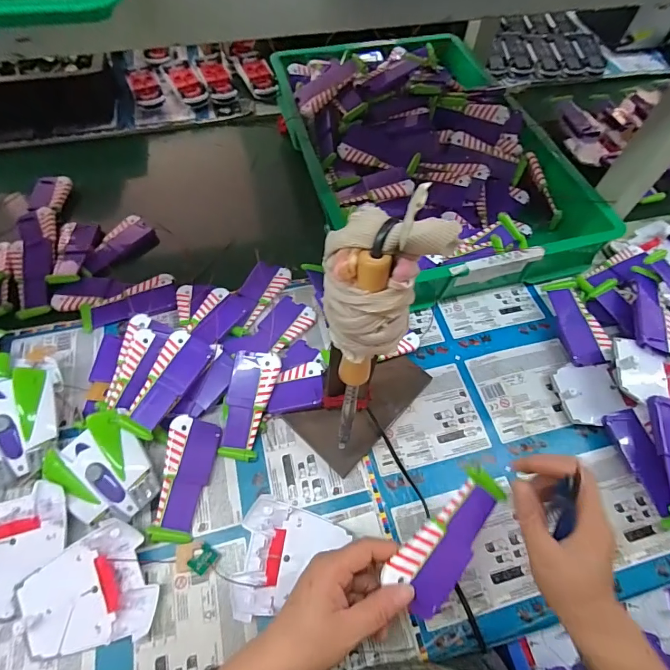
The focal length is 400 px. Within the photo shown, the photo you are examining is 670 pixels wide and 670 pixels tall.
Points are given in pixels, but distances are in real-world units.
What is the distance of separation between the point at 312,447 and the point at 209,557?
14.7cm

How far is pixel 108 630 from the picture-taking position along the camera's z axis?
1.161ft

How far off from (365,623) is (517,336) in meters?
0.38

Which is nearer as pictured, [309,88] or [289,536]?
[289,536]

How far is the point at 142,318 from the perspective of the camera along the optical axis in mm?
479

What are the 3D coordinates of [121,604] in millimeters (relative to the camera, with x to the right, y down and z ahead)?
(-195, 246, 363)

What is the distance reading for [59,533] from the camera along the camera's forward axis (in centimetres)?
38.2

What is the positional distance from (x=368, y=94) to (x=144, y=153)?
1.582ft

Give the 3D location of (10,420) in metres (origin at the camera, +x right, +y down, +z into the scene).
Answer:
(-0.333, 0.088, 0.409)

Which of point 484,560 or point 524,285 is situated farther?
point 524,285

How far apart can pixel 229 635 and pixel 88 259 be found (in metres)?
0.50

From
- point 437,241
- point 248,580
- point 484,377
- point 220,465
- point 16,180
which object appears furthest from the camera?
point 16,180

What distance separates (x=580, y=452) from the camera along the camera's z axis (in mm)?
452

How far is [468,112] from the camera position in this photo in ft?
1.96

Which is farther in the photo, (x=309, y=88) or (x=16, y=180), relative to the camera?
(x=16, y=180)

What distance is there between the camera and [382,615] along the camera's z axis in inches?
11.31

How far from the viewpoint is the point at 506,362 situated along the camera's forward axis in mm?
501

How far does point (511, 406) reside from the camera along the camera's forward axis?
47.4 cm

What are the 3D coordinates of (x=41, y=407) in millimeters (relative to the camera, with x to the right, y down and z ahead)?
(-314, 77, 427)

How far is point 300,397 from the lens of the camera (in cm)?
44.6

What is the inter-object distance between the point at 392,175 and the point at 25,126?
636 millimetres

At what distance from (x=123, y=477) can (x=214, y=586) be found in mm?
139

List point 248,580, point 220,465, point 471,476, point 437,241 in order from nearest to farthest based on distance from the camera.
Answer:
1. point 437,241
2. point 471,476
3. point 248,580
4. point 220,465
